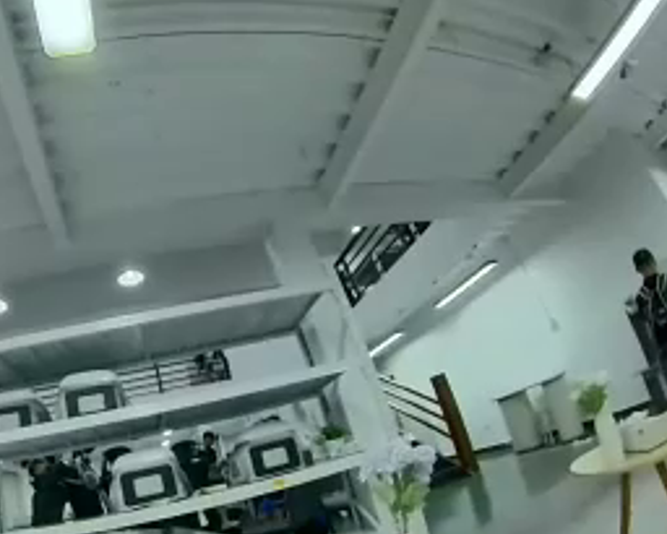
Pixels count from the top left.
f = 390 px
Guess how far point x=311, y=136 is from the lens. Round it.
Roughly 2.7 m.

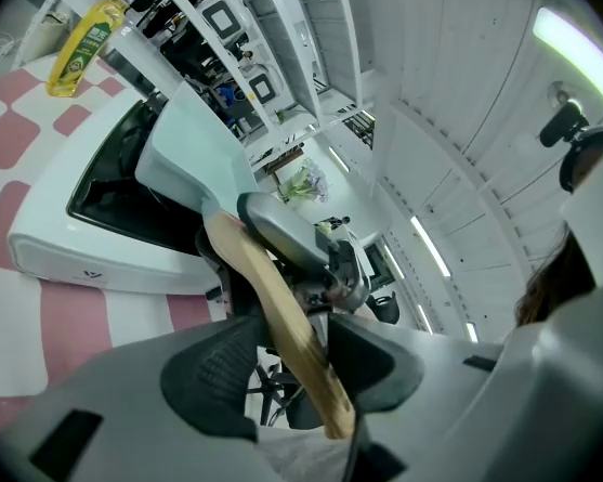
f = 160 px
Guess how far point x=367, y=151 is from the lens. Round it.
Roughly 3.8 m.

